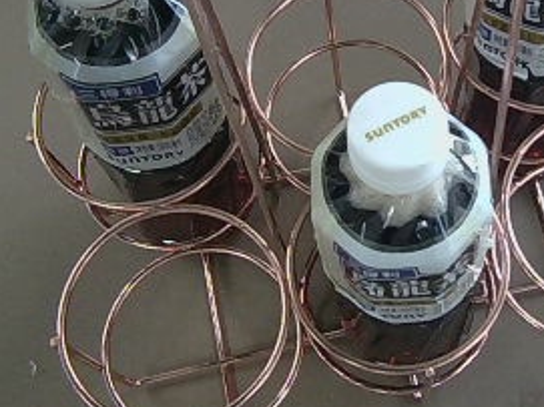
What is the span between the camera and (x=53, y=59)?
333mm

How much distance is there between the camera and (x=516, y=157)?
42.4 centimetres

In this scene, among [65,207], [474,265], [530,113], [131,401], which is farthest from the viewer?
[65,207]

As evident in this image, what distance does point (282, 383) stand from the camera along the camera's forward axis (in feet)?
1.513

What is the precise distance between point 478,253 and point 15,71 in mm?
316

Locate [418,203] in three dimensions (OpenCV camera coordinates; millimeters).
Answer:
(45, 0, 284)

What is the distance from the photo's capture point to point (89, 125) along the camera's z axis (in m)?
0.365

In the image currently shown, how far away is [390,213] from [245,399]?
0.199 m

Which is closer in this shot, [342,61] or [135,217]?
[135,217]

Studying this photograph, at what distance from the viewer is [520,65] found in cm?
37.5

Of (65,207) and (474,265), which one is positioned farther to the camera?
(65,207)

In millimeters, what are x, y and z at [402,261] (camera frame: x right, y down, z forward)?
(41, 19, 295)

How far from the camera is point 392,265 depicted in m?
0.298

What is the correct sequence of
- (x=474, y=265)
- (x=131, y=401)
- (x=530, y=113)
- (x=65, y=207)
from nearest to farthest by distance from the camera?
(x=474, y=265), (x=530, y=113), (x=131, y=401), (x=65, y=207)

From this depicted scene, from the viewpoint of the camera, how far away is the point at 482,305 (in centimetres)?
44.6

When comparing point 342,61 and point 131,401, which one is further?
point 342,61

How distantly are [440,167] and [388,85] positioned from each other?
0.029 meters

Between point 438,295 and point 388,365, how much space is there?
85mm

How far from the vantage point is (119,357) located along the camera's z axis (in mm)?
477

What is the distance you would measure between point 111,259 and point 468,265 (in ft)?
0.750

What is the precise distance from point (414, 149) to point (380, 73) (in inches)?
10.01

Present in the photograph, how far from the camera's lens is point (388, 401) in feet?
1.485

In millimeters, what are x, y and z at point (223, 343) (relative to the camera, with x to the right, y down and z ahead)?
(-23, 69, 471)
